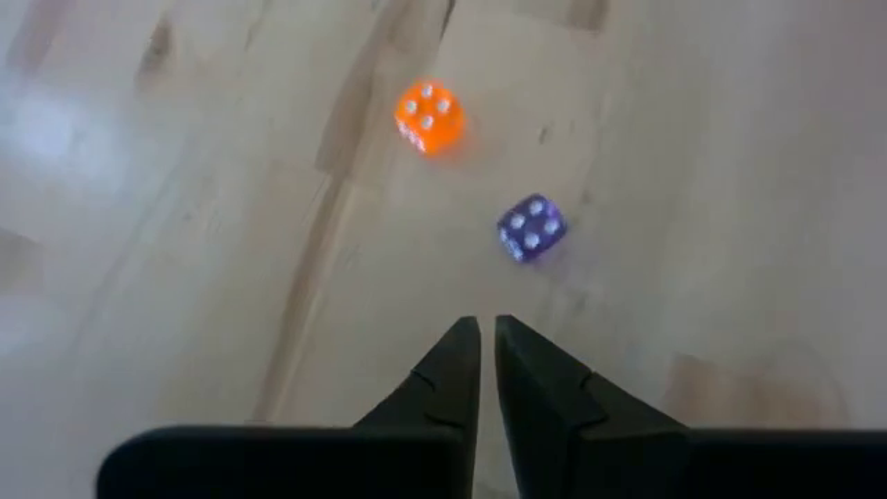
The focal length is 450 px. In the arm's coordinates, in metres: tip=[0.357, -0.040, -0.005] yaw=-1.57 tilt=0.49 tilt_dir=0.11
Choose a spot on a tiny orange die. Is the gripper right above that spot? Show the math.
Tiny orange die: pixel (427, 117)
Spot straight below the gripper: (487, 330)
Error right in the image ≈ -0.015 m
Error up in the image ≈ 0.055 m
Image right, in the arm's axes = (cos(yaw), sin(yaw)) = (cos(-1.57), sin(-1.57)) = (0.001, -1.000)
Image up, in the arm's axes = (-sin(yaw), cos(yaw)) = (1.000, 0.001)
Move = error right × image right + error up × image up = -0.015 × (0.001, -1.000) + 0.055 × (1.000, 0.001) = (0.055, 0.015) m
Goal = tip + move = (0.357, -0.040) + (0.055, 0.015) = (0.412, -0.025) m
Distance to move = √(0.055² + 0.015²) = 0.057 m
Lined up (within 0.02 m)? 0.057 ≥ 0.02, so no
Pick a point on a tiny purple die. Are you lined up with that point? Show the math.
Tiny purple die: pixel (530, 229)
Spot straight below the gripper: (487, 330)
Error right in the image ≈ 0.010 m
Error up in the image ≈ 0.026 m
Image right, in the arm's axes = (cos(yaw), sin(yaw)) = (cos(-1.57), sin(-1.57)) = (0.001, -1.000)
Image up, in the arm's axes = (-sin(yaw), cos(yaw)) = (1.000, 0.001)
Move = error right × image right + error up × image up = 0.010 × (0.001, -1.000) + 0.026 × (1.000, 0.001) = (0.026, -0.010) m
Goal = tip + move = (0.357, -0.040) + (0.026, -0.010) = (0.383, -0.050) m
Distance to move = √(0.026² + (-0.010)²) = 0.028 m
Lined up (within 0.02 m)? 0.028 ≥ 0.02, so no
